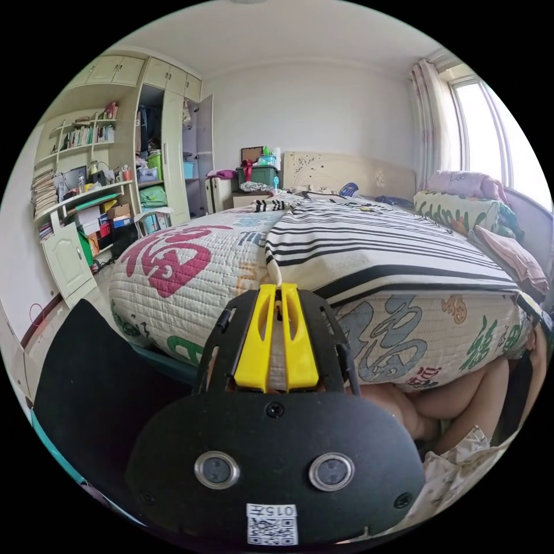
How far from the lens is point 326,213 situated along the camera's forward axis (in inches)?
19.05

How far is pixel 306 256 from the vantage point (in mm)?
261

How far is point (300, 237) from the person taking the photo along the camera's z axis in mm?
312

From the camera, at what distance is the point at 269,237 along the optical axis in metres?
0.31
